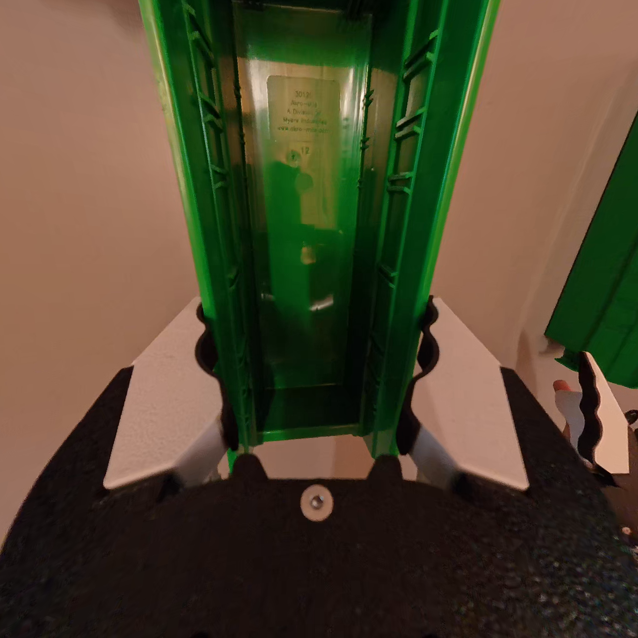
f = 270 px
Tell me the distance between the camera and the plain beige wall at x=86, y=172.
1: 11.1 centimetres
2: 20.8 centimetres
2
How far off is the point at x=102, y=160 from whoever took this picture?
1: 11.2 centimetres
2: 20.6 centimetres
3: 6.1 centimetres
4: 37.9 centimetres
2
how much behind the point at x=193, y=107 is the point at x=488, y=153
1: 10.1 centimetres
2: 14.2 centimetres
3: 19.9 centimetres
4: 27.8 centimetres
2
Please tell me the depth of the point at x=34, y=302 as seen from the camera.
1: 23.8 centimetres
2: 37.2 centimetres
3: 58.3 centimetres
1
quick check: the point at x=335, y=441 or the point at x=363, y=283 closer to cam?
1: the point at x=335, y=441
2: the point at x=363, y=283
2
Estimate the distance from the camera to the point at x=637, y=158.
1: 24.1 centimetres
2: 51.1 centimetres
1
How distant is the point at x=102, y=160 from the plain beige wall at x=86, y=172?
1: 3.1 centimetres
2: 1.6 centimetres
2
